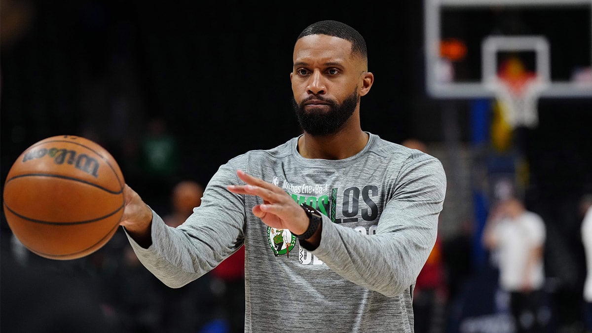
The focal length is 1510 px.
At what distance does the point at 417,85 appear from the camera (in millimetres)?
22203

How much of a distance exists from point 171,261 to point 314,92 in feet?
3.33

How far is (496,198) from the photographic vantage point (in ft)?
75.7

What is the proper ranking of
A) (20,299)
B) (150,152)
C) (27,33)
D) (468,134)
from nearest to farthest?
(20,299) → (27,33) → (150,152) → (468,134)

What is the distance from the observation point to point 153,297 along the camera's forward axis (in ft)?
58.8

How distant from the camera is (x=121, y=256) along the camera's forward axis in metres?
19.3

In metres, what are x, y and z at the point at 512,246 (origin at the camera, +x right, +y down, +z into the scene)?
(2.98, 1.10, 20.78)

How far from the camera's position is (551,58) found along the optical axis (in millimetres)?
24359

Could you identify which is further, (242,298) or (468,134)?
(468,134)

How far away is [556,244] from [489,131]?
323cm

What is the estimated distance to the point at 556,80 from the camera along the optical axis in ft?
73.0

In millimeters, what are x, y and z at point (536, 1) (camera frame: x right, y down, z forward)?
(3464, -2368, 21766)

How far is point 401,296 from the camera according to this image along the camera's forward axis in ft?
19.3

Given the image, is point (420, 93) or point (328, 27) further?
point (420, 93)

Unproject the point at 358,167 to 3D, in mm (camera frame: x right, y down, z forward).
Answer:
(255, 4, 6199)

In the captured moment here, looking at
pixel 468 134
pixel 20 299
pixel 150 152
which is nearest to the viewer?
pixel 20 299

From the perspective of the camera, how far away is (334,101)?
6.03 m

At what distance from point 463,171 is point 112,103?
23.9ft

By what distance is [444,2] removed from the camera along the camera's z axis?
838 inches

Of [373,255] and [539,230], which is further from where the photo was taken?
[539,230]

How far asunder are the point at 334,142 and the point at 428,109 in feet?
80.9

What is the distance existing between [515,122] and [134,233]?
670 inches

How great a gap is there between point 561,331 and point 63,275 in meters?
21.2
